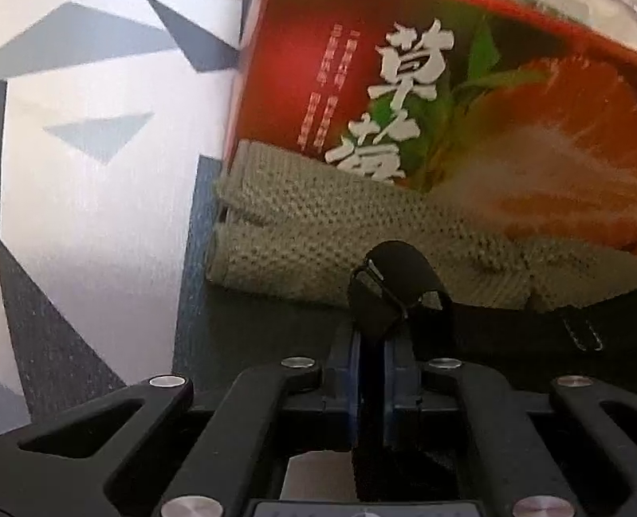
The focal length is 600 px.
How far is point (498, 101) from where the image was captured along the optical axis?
0.234 metres

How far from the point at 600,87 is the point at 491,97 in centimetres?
5.1

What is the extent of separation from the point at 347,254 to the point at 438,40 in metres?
0.091

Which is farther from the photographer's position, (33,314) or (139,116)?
(139,116)

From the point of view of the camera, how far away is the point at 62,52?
1.132 feet

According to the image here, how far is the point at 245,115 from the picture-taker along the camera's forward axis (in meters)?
0.237

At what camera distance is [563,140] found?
24.8 centimetres

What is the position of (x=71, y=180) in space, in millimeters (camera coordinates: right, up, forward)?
(-117, 34, 261)

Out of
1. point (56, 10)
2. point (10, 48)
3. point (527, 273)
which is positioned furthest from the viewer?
point (56, 10)

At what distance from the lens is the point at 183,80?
36.0cm

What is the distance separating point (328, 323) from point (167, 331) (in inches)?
2.57

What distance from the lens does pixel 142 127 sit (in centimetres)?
30.8

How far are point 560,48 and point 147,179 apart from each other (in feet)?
0.645

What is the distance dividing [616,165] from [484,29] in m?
0.103

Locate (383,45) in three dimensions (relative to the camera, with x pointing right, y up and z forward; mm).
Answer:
(24, 81, 217)

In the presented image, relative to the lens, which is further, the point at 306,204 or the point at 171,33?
the point at 171,33

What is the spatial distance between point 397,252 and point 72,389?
0.387ft

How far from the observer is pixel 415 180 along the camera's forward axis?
261mm

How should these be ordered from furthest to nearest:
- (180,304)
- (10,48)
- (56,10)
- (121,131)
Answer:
1. (56,10)
2. (10,48)
3. (121,131)
4. (180,304)

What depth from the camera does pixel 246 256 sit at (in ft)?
0.714

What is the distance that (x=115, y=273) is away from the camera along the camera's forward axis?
23.0 centimetres

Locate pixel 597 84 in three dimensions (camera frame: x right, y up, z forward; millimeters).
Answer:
(120, 74, 229)

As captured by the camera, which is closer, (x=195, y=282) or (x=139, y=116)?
(x=195, y=282)
